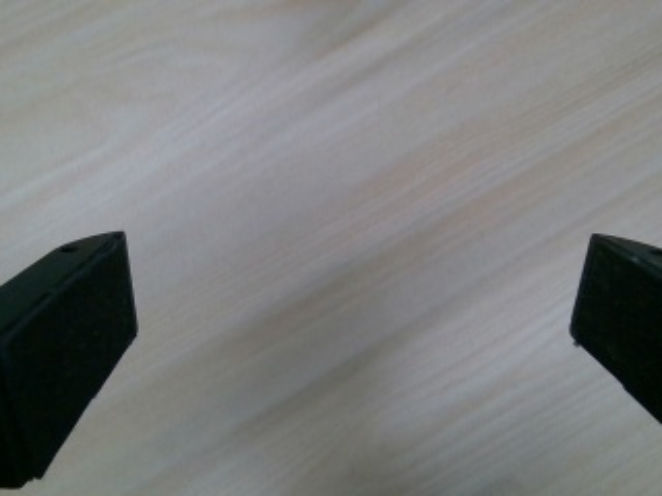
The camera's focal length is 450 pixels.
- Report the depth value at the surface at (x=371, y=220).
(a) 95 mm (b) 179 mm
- (b) 179 mm
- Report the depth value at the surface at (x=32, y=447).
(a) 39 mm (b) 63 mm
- (b) 63 mm
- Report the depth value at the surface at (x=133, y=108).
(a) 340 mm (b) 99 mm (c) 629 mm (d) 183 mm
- (d) 183 mm
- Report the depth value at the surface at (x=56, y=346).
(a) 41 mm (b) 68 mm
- (b) 68 mm
